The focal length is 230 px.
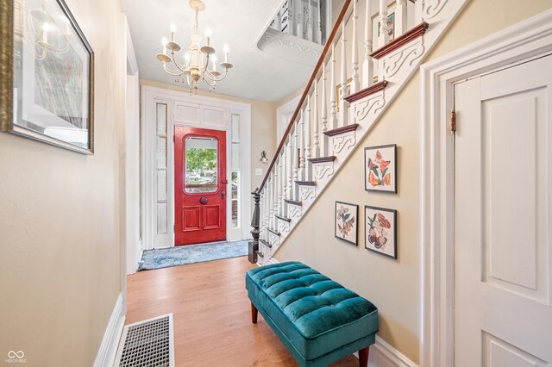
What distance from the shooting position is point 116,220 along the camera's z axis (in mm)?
1766

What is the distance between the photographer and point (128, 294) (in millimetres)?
2406

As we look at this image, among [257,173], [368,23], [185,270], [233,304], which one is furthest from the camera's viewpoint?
[257,173]

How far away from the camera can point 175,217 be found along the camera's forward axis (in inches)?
157

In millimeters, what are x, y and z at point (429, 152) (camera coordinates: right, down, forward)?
(763, -156, 1140)

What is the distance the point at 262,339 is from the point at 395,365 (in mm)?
914

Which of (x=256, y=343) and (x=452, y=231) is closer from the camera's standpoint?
(x=452, y=231)

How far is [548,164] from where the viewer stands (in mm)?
833

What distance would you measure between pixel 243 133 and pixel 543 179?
4115mm

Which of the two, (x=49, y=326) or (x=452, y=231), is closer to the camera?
(x=49, y=326)

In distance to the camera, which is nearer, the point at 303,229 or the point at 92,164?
the point at 92,164

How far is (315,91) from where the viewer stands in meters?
2.03

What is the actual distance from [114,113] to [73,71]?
90 centimetres

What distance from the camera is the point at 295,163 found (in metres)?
2.28

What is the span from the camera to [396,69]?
1303 mm

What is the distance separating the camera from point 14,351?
0.56 meters

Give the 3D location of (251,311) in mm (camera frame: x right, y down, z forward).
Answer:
(-217, 1129, 2025)

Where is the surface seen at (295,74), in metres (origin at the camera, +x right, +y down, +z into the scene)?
(0.30, -1.69, 3.56)

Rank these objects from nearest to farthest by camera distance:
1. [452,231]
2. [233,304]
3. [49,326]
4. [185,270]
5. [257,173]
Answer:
[49,326], [452,231], [233,304], [185,270], [257,173]

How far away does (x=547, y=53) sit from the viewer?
82cm

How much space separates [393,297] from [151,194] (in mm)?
3661

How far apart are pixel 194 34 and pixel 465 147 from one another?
2.40 meters

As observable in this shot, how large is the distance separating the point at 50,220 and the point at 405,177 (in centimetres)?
156
